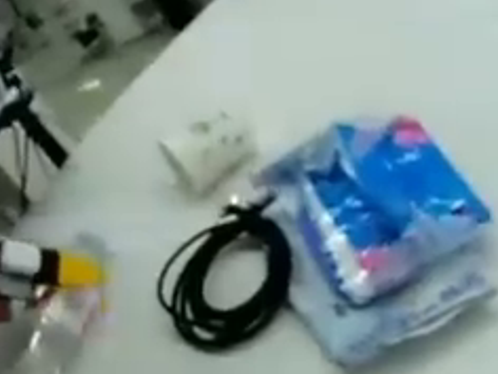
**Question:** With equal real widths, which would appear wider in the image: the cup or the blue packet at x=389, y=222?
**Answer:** The blue packet

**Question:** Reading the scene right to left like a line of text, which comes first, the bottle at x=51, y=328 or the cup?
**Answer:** The cup

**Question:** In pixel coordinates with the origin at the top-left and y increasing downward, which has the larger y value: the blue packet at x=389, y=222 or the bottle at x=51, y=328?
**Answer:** The bottle

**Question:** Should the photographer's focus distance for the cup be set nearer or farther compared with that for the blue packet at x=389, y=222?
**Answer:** Farther

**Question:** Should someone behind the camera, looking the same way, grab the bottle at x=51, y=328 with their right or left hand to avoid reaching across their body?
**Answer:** Left

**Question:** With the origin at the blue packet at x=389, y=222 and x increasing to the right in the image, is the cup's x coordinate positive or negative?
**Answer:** Negative

